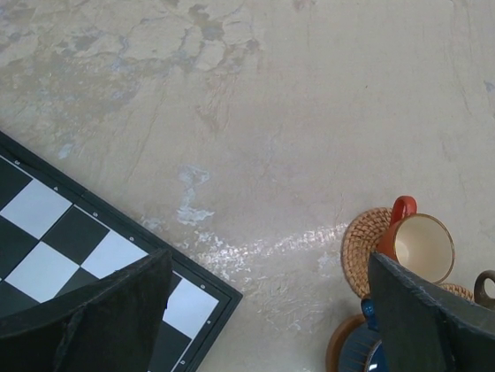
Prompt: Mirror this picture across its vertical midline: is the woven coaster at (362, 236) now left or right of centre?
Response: Left

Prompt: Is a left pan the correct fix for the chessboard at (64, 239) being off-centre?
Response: Yes

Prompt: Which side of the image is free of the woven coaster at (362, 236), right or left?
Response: Left

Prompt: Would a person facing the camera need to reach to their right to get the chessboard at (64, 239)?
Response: Yes

